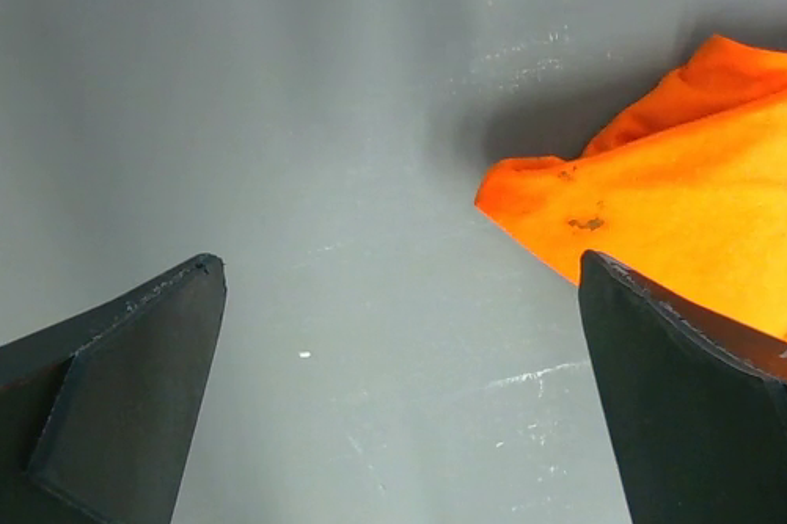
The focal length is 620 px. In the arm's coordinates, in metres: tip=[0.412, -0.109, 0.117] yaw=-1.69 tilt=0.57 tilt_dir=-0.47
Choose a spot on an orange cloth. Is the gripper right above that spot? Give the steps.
Orange cloth: pixel (737, 184)
Going straight down, the gripper lands at: (347, 158)
Offset right in the image ≈ 0.135 m
Offset up in the image ≈ -0.005 m
Image right, in the arm's axes = (cos(yaw), sin(yaw)) = (cos(-1.69), sin(-1.69)) = (-0.119, -0.993)
Image up, in the arm's axes = (-sin(yaw), cos(yaw)) = (0.993, -0.119)
Move = offset right · image right + offset up · image up = 0.135 · (-0.119, -0.993) + (-0.005) · (0.993, -0.119) = (-0.021, -0.133) m
Goal = tip + move = (0.412, -0.109) + (-0.021, -0.133) = (0.391, -0.242) m
Length of the move = √((-0.021)² + (-0.133)²) = 0.135 m
Lined up (within 0.02 m)? 0.135 ≥ 0.02, so no
